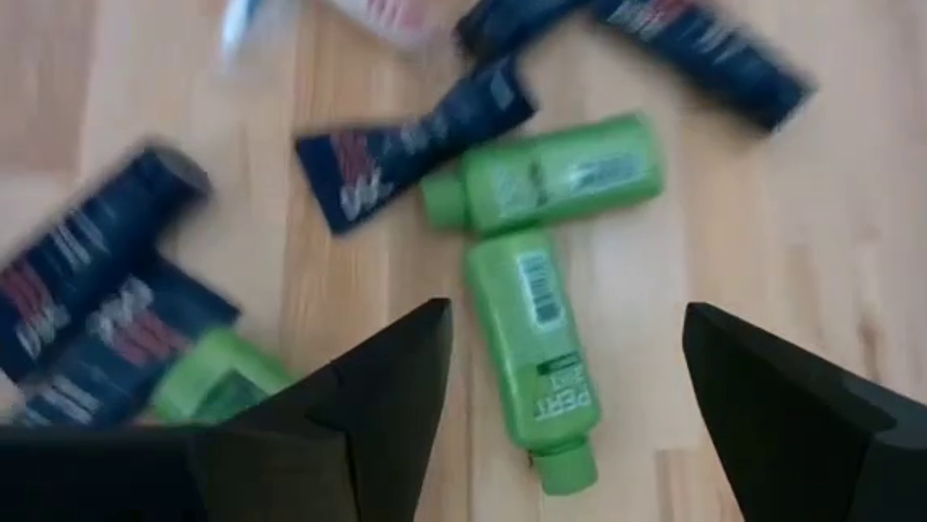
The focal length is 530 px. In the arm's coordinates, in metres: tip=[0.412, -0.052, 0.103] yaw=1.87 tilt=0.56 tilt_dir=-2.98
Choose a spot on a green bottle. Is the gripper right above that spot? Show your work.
Green bottle: at (548, 397)
Going straight down, the gripper lands at: (528, 328)
Gap right in the picture ≈ 0.007 m
Gap up in the picture ≈ -0.025 m
Picture right, in the arm's axes = (cos(yaw), sin(yaw)) = (cos(1.87), sin(1.87)) = (-0.295, 0.956)
Picture up, in the arm's axes = (-sin(yaw), cos(yaw)) = (-0.956, -0.295)
Move = gap right × picture right + gap up × picture up = 0.007 × (-0.295, 0.956) + (-0.025) × (-0.956, -0.295) = (0.022, 0.014) m
Goal = tip + move = (0.412, -0.052) + (0.022, 0.014) = (0.434, -0.038) m
Distance to move = √(0.022² + 0.014²) = 0.026 m
Lined up (within 0.02 m)? 0.026 ≥ 0.02, so no
